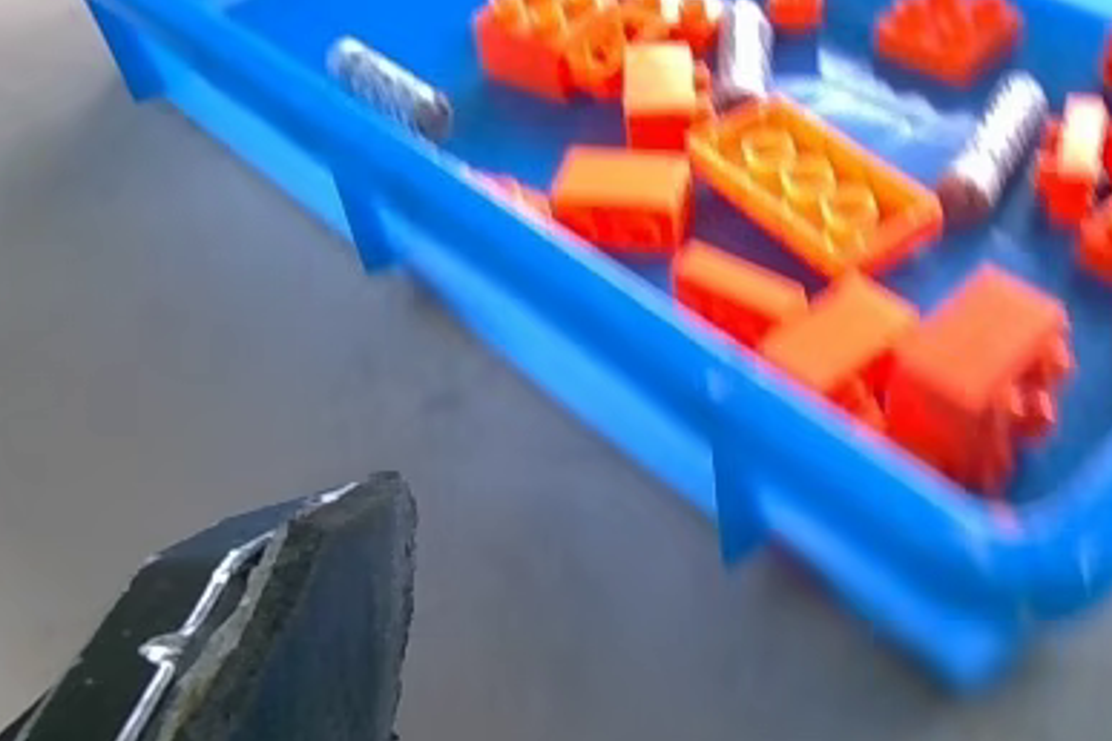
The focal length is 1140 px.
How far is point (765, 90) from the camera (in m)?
0.298
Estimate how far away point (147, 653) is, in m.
0.067
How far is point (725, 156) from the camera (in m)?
0.281
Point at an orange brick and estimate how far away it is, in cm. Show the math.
Location: (616, 196)
Opposite edges: (550, 195), (687, 206)
Apparent size = √((687 - 550)² + (206 - 195)²) = 137 px
Physical size ≈ 3.3 cm
Depth = focal length · physical size / apparent size = 1140 · 3.3 / 137 = 27.5 cm
